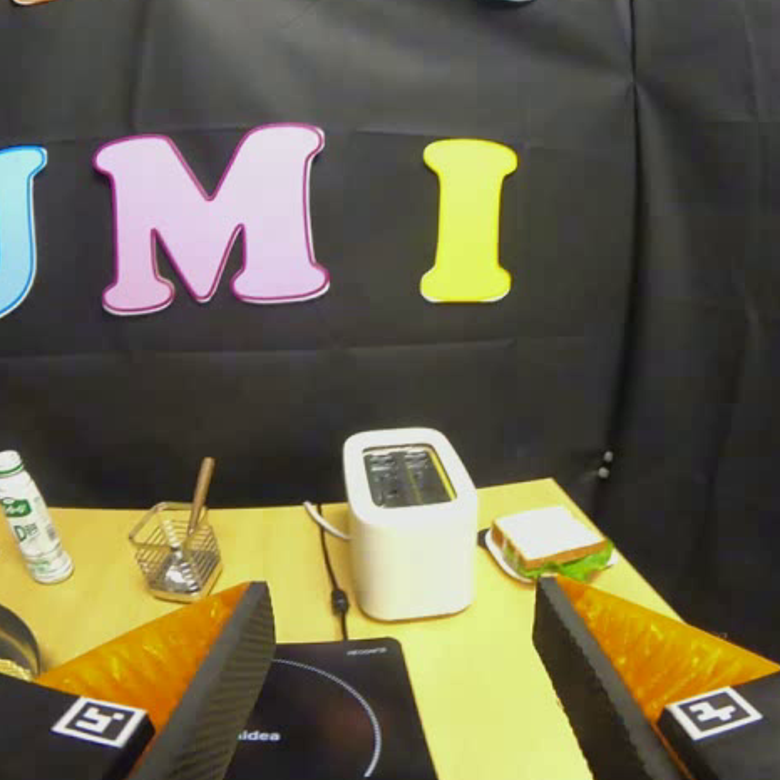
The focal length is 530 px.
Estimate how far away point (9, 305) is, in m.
0.740
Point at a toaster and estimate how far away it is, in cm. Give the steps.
Location: (409, 521)
Edges: (350, 524), (479, 524)
Size in the image = 479 − 350 = 129 px
Real size ≈ 12.5 cm
Depth = focal length × real size ÷ size in the image = 530 × 12.5 ÷ 129 = 51.4 cm
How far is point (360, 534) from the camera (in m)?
0.492
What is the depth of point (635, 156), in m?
1.026
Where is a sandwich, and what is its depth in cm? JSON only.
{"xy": [551, 541], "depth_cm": 57.0}
